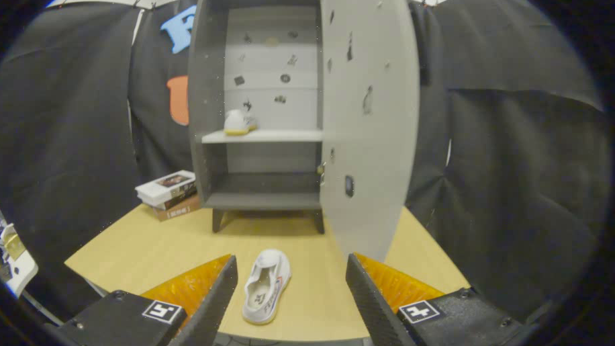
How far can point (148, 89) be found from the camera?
903 mm

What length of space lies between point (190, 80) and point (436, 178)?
1.336 m

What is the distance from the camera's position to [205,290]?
3.55 inches

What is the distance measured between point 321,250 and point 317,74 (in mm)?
681

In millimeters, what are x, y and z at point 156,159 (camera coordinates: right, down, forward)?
(-841, -94, 1021)

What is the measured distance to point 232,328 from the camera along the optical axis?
28.2cm

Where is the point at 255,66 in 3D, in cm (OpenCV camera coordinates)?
(-18.3, -45.7, 71.2)

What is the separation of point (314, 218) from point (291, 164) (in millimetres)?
253

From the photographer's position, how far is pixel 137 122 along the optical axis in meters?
0.948

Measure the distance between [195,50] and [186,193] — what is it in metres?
0.584

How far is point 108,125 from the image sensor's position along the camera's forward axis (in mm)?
782

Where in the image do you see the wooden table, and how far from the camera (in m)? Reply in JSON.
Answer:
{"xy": [148, 251], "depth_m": 0.472}

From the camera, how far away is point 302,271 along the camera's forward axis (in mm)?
471

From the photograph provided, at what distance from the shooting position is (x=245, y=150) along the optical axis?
2.666 ft

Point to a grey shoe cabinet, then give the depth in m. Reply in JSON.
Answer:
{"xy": [208, 97], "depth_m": 0.580}

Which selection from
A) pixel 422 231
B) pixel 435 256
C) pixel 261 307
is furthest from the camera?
pixel 422 231

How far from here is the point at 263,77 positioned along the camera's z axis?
73.0 cm

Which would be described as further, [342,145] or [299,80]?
[299,80]

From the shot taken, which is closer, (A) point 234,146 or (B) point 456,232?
(A) point 234,146
